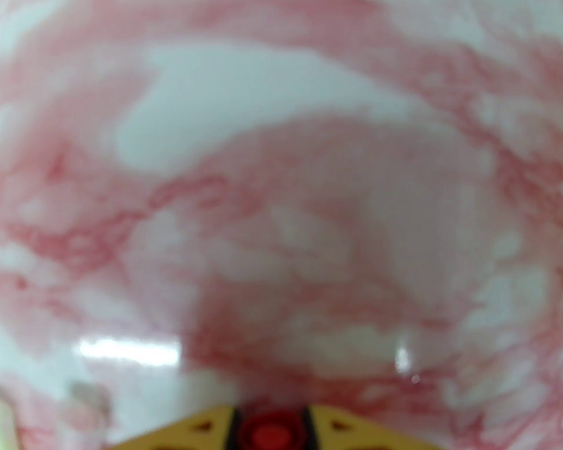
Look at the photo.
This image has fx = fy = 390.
I want to know how far the red pen cap at <269, 447> is from the camera. 0.076 metres
More than 0.04 metres between the camera and the surface at <546, 72>? yep
Quick one: depth of the surface at <527, 74>? 0.074 metres
What's the z-distance of the surface at <155, 194> from the camera? 0.083 metres
Check whether the distance from the camera to the surface at <36, 135> is below 0.2 metres. yep
From the camera, how far is the surface at <265, 3>? 0.075 metres
What's the distance to the surface at <79, 100> from the camera position? 0.080 metres
Compute the norm of the vector from the surface at <287, 378> to the red pen cap at <269, 447>. 0.019 metres
